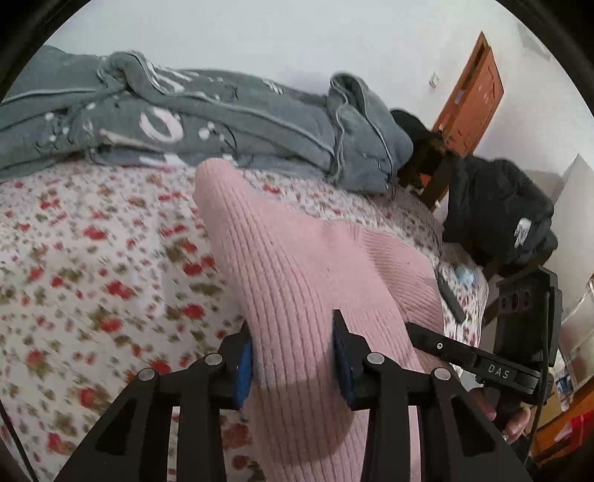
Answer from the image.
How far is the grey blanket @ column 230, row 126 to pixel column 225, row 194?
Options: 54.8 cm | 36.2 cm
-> 36.2 cm
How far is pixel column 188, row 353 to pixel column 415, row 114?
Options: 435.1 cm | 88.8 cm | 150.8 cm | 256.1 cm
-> 150.8 cm
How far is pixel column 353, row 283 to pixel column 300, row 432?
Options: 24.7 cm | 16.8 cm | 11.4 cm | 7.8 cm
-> 11.4 cm
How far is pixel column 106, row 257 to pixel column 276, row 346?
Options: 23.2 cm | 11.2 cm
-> 23.2 cm
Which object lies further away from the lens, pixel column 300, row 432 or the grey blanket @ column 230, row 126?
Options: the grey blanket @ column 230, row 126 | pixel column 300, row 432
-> the grey blanket @ column 230, row 126
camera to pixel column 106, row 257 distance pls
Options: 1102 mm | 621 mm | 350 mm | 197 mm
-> 197 mm
